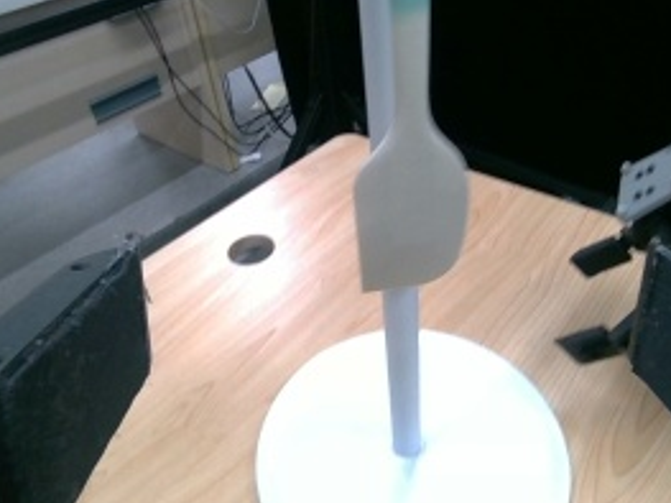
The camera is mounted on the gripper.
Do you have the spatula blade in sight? yes
